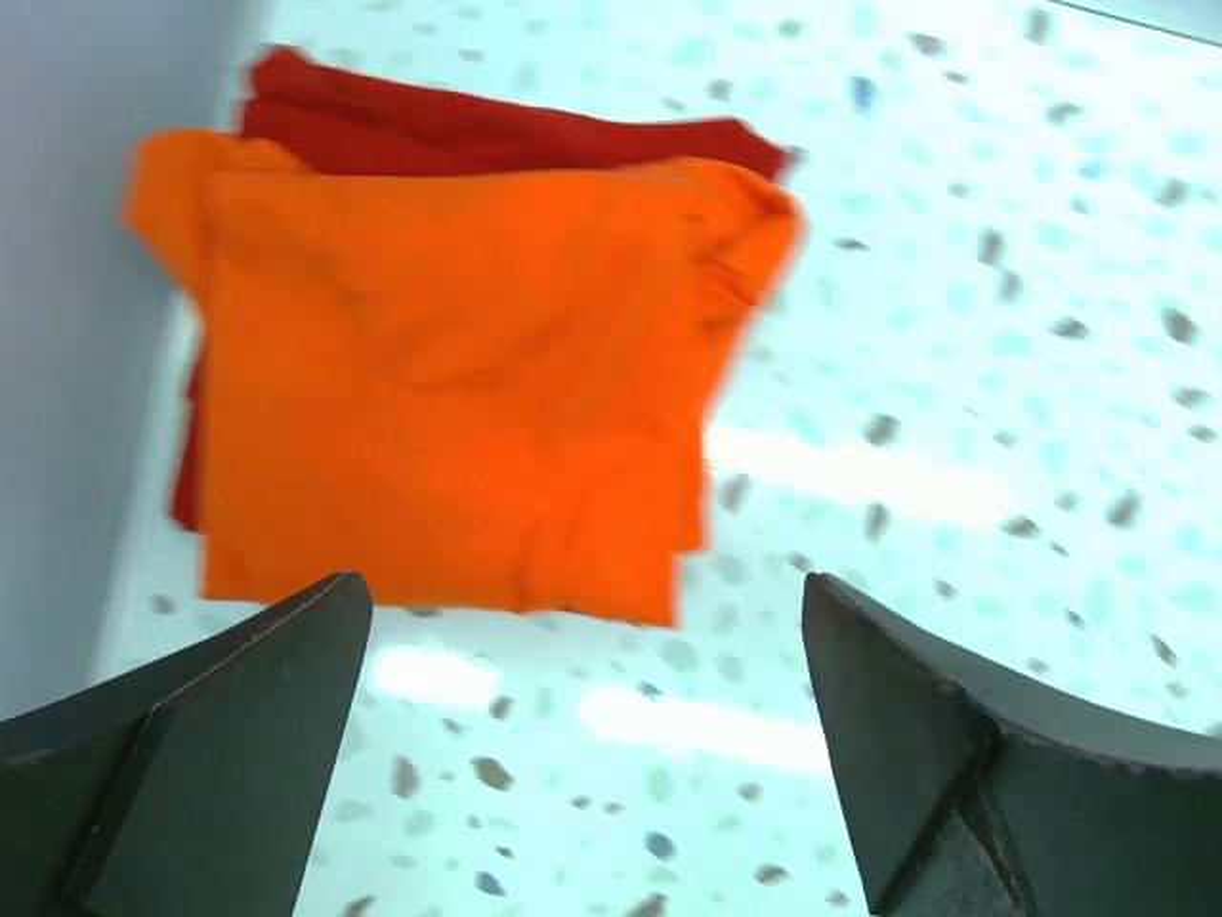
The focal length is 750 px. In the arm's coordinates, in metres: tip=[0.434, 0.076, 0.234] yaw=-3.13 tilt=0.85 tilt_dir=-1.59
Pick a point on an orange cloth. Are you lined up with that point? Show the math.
Orange cloth: at (464, 371)
Where the gripper would land if it went straight down: (584, 527)
Gap right in the picture ≈ -0.048 m
Gap up in the picture ≈ 0.064 m
Picture right, in the arm's axes = (cos(yaw), sin(yaw)) = (cos(-3.13), sin(-3.13)) = (-1.000, -0.012)
Picture up, in the arm's axes = (-sin(yaw), cos(yaw)) = (0.012, -1.000)
Move = gap right × picture right + gap up × picture up = -0.048 × (-1.000, -0.012) + 0.064 × (0.012, -1.000) = (0.049, -0.063) m
Goal = tip + move = (0.434, 0.076) + (0.049, -0.063) = (0.483, 0.013) m
Length of the move = √(0.049² + (-0.063)²) = 0.080 m
Lined up (within 0.02 m)? 0.080 ≥ 0.02, so no
